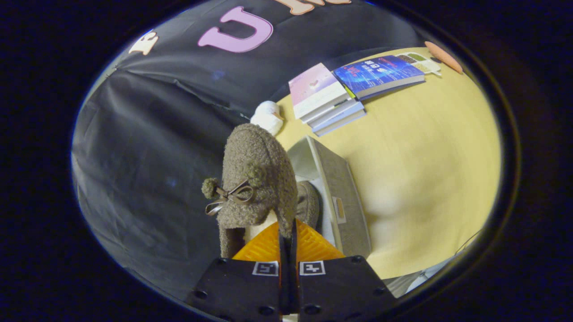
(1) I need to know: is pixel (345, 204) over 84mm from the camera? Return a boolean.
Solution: True
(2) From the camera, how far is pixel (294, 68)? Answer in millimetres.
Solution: 573mm.
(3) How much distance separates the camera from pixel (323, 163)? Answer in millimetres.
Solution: 206mm.
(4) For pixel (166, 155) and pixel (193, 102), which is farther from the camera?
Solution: Pixel (193, 102).
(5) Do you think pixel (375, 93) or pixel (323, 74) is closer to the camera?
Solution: Pixel (375, 93).
